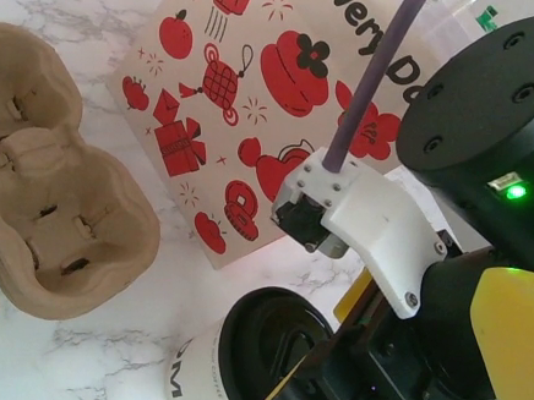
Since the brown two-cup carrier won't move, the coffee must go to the left in the image to meet it.
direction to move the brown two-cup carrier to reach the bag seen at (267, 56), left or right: right
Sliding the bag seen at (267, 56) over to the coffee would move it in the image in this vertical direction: down.
